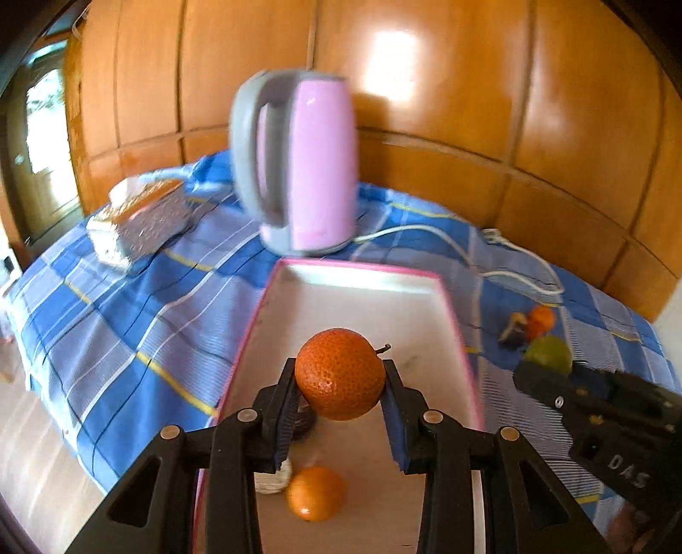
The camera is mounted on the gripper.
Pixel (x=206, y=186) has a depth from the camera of 21.5 in.
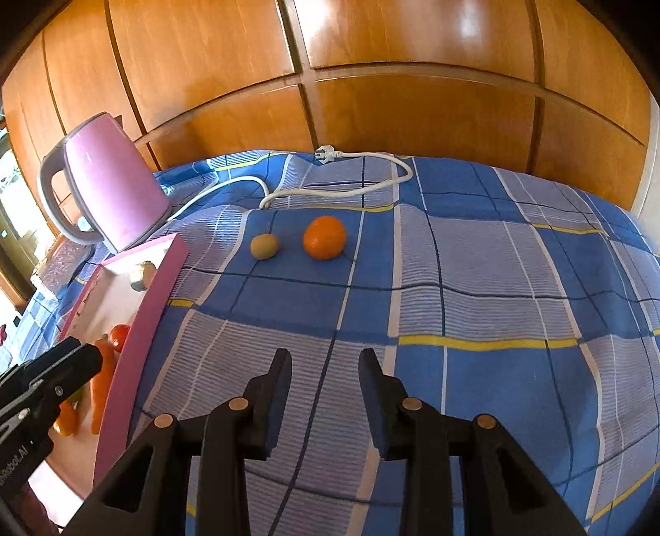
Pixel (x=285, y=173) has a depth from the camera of 14.1 in.
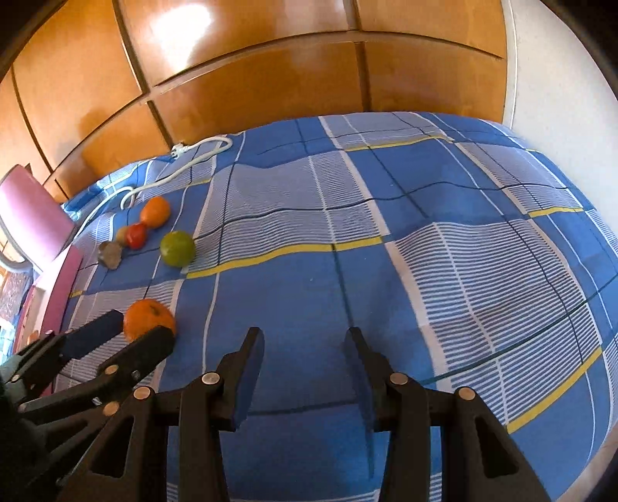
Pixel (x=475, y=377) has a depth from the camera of 3.6 in.
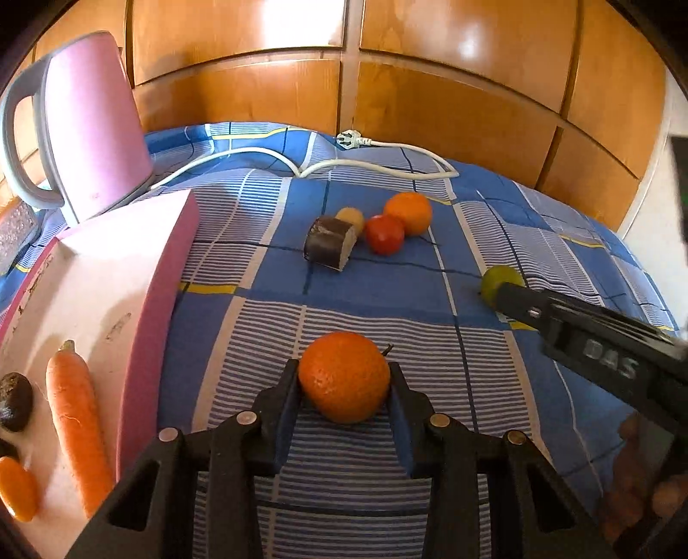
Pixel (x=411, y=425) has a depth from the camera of 2.9 in.
